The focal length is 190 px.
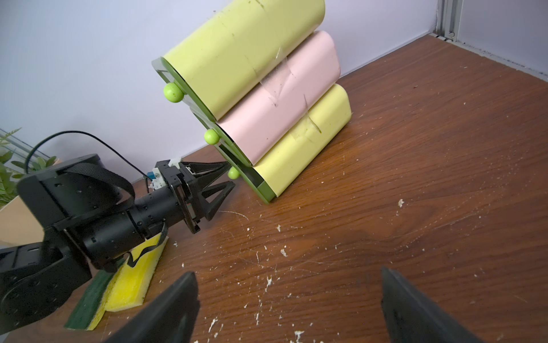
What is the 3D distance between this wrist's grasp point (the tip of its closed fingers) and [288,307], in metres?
0.160

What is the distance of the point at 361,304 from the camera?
195mm

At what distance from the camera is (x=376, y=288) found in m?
0.198

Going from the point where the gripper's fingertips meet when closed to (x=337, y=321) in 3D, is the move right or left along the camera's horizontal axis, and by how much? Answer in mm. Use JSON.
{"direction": "right", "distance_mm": 57}

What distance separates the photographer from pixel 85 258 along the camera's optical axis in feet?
0.777

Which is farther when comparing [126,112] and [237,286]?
[126,112]

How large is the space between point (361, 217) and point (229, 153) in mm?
205

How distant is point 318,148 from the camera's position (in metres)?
0.327

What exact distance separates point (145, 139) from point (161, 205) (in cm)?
44.0

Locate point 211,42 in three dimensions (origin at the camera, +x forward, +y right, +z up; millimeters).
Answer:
(189, -68, 118)

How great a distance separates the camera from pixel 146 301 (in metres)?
0.325

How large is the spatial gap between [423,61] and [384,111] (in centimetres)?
16.4

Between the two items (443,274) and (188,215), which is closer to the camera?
(443,274)

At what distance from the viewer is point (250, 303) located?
24.4cm

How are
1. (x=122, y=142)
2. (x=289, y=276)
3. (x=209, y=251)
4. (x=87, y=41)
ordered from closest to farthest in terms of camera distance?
(x=289, y=276) < (x=209, y=251) < (x=87, y=41) < (x=122, y=142)

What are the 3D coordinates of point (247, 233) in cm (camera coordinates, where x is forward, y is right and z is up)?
(32.2, -5.7, -9.7)

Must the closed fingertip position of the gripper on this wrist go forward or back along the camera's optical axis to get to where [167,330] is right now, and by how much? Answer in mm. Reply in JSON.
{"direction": "back", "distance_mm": 25}

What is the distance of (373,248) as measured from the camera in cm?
22.4

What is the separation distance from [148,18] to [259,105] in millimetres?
405

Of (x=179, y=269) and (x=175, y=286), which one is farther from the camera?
(x=179, y=269)

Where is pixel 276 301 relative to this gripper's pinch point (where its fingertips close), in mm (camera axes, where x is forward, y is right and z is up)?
(137, -6, -97)

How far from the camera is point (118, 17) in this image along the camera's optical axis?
1.377 feet

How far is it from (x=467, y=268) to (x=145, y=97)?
0.702m

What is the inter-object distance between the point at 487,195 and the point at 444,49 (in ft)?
1.129

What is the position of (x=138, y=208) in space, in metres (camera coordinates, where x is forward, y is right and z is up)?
(0.262, -0.195, -0.047)

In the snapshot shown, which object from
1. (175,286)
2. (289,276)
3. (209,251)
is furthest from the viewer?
(209,251)

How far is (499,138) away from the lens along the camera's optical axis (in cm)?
24.4
